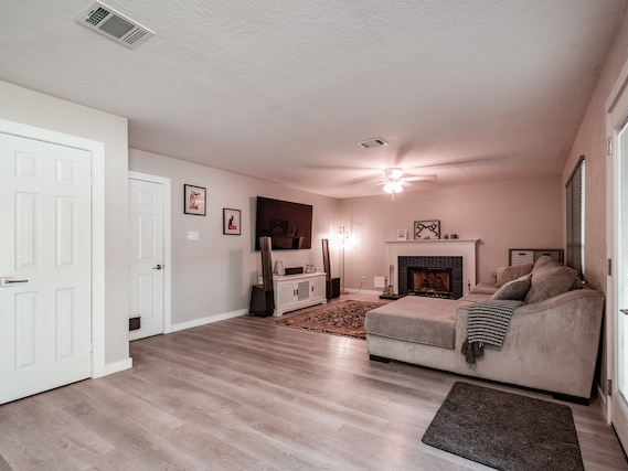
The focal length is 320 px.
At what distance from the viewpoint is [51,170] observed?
2.76 meters

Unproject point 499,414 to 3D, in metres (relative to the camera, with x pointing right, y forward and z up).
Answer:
(1.29, 2.23, -1.24)

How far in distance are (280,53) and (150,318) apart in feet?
12.3

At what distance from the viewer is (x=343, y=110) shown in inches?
116

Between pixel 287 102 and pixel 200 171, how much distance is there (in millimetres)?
2654

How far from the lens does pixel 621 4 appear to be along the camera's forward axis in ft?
5.34

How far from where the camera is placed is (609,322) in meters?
2.06

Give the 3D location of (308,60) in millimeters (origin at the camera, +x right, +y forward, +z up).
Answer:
(-35, 2147, 1168)

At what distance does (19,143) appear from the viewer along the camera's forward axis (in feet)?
8.53

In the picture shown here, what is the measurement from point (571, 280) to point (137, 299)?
4693 mm

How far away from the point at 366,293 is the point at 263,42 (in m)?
6.56

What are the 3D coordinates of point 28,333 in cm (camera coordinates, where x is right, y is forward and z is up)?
(-231, 264, -79)

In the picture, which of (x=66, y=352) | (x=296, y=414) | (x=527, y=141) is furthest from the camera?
(x=527, y=141)

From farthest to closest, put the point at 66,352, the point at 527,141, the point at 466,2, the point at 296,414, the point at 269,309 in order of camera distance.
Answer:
1. the point at 269,309
2. the point at 527,141
3. the point at 66,352
4. the point at 296,414
5. the point at 466,2

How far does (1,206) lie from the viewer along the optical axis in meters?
2.51

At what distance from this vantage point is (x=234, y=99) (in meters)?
2.76

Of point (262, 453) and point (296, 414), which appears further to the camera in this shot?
point (296, 414)

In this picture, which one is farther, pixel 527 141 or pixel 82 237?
pixel 527 141

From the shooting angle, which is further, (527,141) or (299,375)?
(527,141)

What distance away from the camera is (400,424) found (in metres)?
2.14

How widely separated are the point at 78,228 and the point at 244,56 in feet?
7.04

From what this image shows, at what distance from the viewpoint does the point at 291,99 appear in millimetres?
2745

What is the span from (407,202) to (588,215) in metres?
4.60
